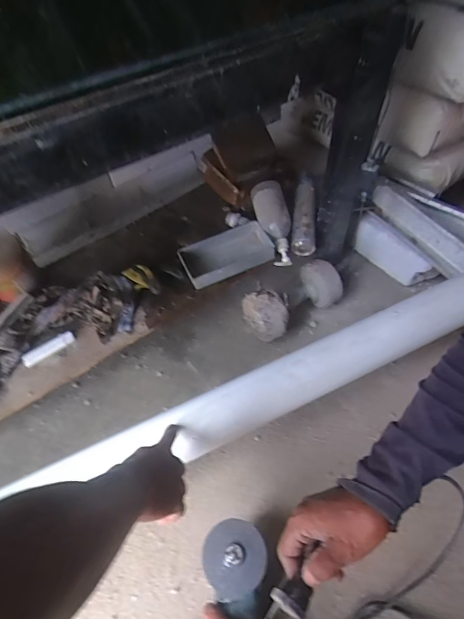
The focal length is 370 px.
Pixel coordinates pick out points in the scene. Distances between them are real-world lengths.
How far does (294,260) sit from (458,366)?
52.4 centimetres

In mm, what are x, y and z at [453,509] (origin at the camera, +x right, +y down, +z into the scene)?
(366, 330, 605)

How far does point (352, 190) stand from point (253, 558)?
690 mm

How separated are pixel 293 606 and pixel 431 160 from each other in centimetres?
93.2

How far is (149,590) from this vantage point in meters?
0.582

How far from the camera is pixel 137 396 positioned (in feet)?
2.622

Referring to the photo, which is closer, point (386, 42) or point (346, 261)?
point (386, 42)

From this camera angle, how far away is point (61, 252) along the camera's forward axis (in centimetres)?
111.9

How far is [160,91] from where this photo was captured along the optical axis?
0.428m

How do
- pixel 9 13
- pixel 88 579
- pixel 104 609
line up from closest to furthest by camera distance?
pixel 88 579 → pixel 9 13 → pixel 104 609

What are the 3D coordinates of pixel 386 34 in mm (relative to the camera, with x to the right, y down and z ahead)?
(254, -453, 604)

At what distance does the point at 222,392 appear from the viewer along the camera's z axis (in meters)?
0.599

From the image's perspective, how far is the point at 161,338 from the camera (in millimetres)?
886

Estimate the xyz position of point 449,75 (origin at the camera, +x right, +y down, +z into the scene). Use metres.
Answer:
(0.409, -0.439, 0.688)

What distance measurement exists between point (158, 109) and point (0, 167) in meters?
0.189

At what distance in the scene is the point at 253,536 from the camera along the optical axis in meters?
0.547

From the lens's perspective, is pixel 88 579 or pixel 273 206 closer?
pixel 88 579

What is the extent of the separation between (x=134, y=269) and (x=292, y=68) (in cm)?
50.0

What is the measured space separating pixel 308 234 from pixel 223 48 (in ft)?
1.465

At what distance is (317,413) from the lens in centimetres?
74.3

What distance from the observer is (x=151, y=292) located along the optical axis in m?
0.809

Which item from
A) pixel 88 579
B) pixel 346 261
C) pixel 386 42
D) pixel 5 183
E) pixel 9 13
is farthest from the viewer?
pixel 346 261

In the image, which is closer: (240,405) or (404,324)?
(240,405)
